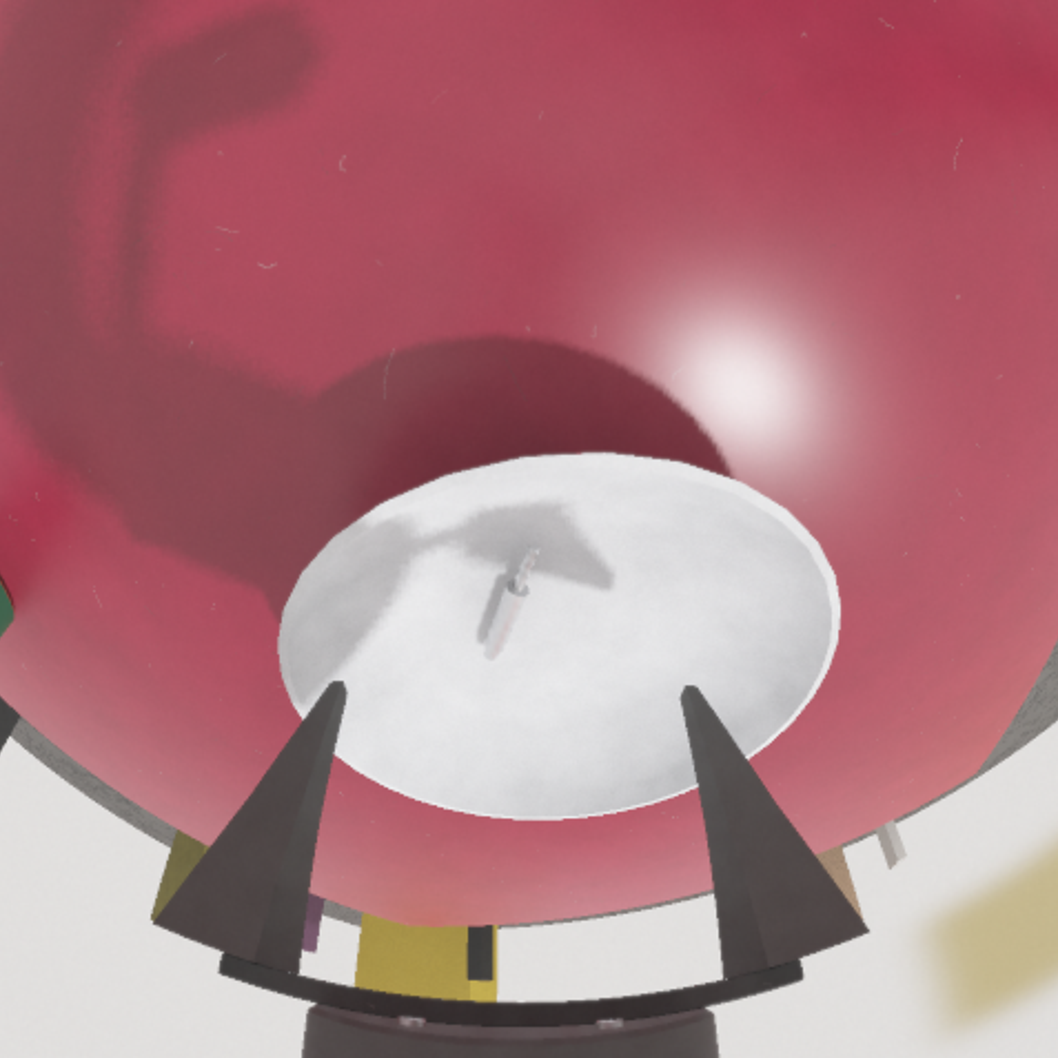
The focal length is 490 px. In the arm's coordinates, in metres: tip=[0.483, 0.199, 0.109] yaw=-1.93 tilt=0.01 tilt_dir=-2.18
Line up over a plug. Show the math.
Plug: at (511, 606)
Going straight down, the gripper lands at: (513, 621)
Error right in the picture ≈ -0.001 m
Error up in the picture ≈ 0.007 m
Picture right, in the arm's axes = (cos(yaw), sin(yaw)) = (cos(-1.93), sin(-1.93)) = (-0.352, -0.936)
Picture up, in the arm's axes = (-sin(yaw), cos(yaw)) = (0.936, -0.352)
Move = error right * picture right + error up * picture up = -0.001 * (-0.352, -0.936) + 0.007 * (0.936, -0.352) = (0.007, -0.002) m
Goal = tip + move = (0.483, 0.199) + (0.007, -0.002) = (0.490, 0.197) m
Length of the move = sqrt(0.007^2 + (-0.002)^2) = 0.007 m
Lined up to begin with (within 0.02 m)? 0.007 < 0.02, so yes
